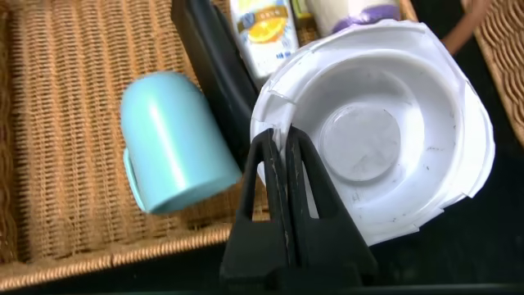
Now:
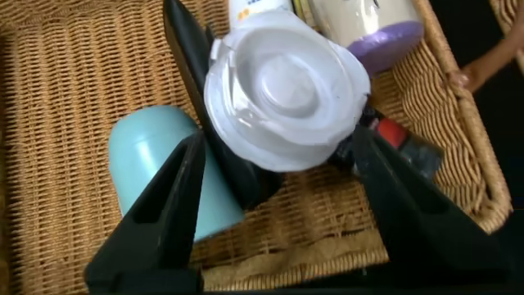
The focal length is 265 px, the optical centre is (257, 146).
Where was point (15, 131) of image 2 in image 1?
[23, 100]
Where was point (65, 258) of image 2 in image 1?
[71, 217]
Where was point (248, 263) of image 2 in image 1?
hidden
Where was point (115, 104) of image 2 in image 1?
[121, 77]
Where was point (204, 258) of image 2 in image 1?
[202, 217]
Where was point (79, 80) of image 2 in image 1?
[86, 54]
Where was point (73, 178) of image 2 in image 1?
[79, 144]
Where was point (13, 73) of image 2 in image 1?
[21, 46]
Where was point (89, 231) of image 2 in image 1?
[94, 193]
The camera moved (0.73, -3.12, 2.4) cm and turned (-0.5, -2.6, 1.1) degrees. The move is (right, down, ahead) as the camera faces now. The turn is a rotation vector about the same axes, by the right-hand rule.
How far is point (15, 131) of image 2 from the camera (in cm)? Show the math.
In image 1: (23, 100)
Lens distortion: small
With the camera's turn undone = (23, 100) rotated by (0.5, 2.6, -1.1) degrees = (42, 104)
Disparity in x = 42 - 15 = 27 px
Pixels from centre = 42 - 257 = -215 px
Depth = (focal length * move right - pixels from centre * move ahead) / disparity = (265 * 0.73 - (-215) * 2.4) / 27 = (193.45 - (-516)) / 27 = 709.45 / 27 = 26.3 cm
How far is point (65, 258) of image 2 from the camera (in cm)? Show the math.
In image 1: (71, 217)
Lens distortion: small
With the camera's turn undone = (71, 217) rotated by (0.5, 2.6, -1.1) degrees = (90, 216)
Disparity in y = 216 - 258 = -42 px
Pixels from centre = 216 - 146 = 70 px
Depth = (focal length * move down - pixels from centre * move ahead) / disparity = (265 * (-3.12) - 70 * 2.4) / (-42) = (-826.8 - 168) / (-42) = -994.8 / (-42) = 23.7 cm
